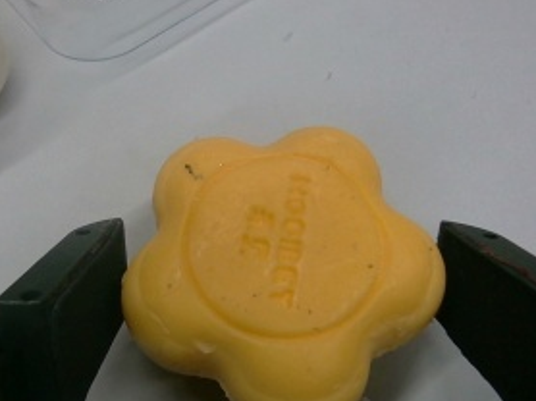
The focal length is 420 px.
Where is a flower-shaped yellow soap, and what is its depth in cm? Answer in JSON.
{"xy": [282, 284], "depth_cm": 7.7}
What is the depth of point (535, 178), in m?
0.12
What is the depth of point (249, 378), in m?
0.07
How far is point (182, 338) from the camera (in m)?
0.08
